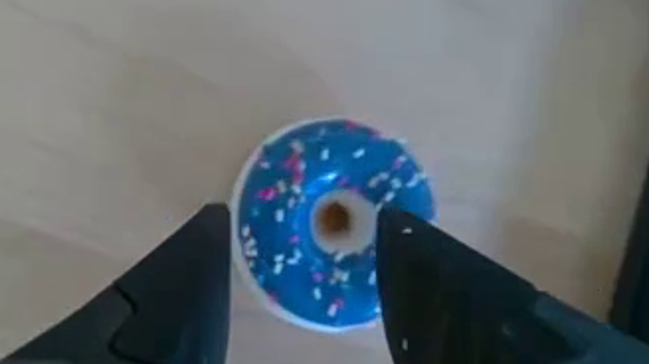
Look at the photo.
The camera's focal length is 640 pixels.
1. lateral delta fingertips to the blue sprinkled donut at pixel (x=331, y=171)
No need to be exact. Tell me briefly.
From here, 6 mm to the right.
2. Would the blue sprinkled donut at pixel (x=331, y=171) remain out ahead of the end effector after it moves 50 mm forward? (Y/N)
N
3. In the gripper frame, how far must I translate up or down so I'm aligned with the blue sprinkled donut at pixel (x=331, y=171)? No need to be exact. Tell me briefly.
Approximately 4 mm up.
